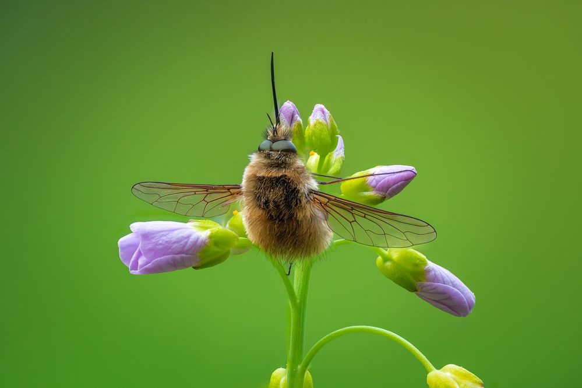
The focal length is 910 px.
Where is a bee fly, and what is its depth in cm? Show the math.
Location: (288, 205)
Edges: (136, 184), (434, 235)
Size in pixels = √((434 − 136)² + (235 − 184)²) = 302 px
Physical size ≈ 2.3 cm
Distance = focal length × physical size / size in pixels = 910 × 2.3 / 302 = 6.9 cm
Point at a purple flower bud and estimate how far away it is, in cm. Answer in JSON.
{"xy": [174, 245], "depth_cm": 7.1}
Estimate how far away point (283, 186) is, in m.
0.069
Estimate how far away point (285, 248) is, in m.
0.069
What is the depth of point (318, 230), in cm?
6.9
